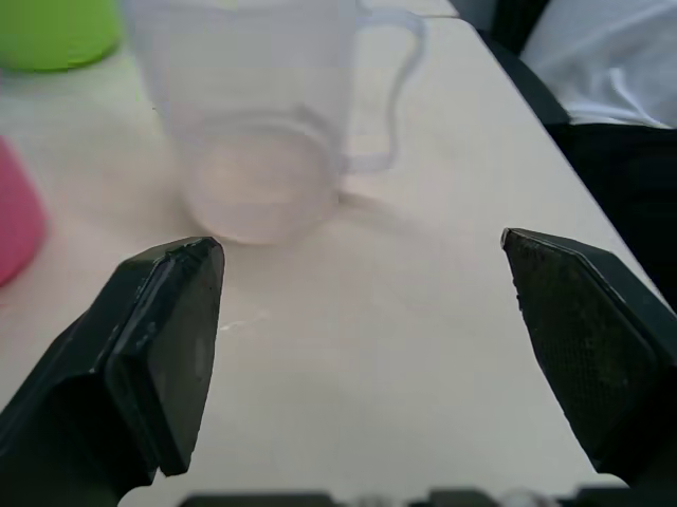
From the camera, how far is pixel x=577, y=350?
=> 70 millimetres
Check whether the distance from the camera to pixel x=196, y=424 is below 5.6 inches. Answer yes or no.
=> yes
